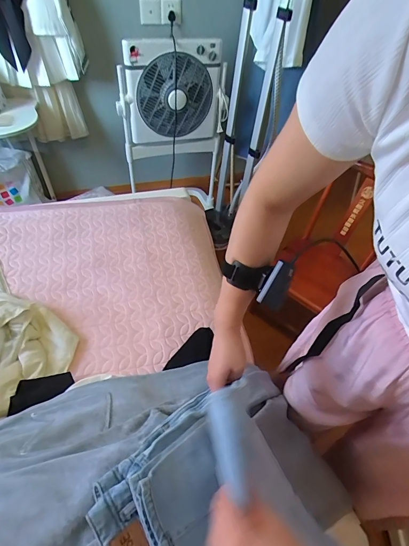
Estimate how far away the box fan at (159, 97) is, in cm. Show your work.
Endpoints: (166, 38), (166, 141)
Real span: about 42.1 cm
Span in pixels = 141 - 38 = 103 px
Focal length: about 320 px
Depth = focal length * real span / span in pixels = 320 * 42.1 / 103 = 130.8 cm
